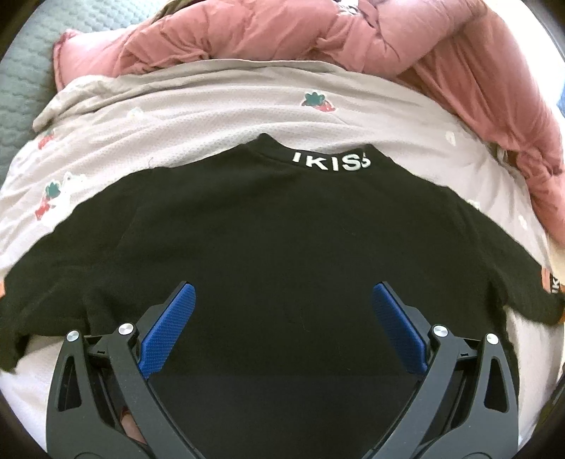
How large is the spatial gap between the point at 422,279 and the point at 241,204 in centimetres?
16.6

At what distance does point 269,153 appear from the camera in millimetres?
215

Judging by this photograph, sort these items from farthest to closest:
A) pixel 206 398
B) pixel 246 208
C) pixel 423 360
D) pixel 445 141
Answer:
1. pixel 445 141
2. pixel 246 208
3. pixel 206 398
4. pixel 423 360

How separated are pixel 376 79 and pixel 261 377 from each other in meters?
0.491

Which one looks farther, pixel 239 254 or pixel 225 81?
pixel 225 81

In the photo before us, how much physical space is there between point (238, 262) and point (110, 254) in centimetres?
10.9

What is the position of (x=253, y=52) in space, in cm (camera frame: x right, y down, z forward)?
(-5.4, -33.0, 31.5)

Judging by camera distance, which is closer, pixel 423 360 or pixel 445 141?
pixel 423 360

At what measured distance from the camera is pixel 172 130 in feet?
0.763

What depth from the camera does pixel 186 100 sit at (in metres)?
0.287

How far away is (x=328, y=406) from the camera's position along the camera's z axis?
0.312 feet

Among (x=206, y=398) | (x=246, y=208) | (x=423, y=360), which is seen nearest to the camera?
(x=423, y=360)

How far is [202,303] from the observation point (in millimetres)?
129

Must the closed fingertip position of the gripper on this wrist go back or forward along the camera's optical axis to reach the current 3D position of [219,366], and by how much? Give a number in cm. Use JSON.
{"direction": "back", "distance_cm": 2.3}

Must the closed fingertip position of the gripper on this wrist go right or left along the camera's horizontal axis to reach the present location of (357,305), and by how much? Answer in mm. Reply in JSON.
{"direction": "right", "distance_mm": 52}

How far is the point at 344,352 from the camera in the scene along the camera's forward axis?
0.117 metres

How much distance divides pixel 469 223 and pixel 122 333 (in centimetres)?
32.6

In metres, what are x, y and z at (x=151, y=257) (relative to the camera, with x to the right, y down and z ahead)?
(-0.096, 0.024, 0.140)

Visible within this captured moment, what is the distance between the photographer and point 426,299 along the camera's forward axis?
5.51 inches

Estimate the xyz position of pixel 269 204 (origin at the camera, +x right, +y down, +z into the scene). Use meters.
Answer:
(-0.010, -0.017, 0.181)

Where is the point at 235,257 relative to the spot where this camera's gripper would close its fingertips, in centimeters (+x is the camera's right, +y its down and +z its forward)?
(-3.2, -1.2, 1.9)

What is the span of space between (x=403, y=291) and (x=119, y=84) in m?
0.591

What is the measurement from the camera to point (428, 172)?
0.248 meters

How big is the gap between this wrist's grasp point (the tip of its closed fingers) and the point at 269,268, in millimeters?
20

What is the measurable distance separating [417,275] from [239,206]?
160mm

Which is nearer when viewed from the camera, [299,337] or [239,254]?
[299,337]

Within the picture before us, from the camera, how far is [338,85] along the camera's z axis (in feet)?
1.102
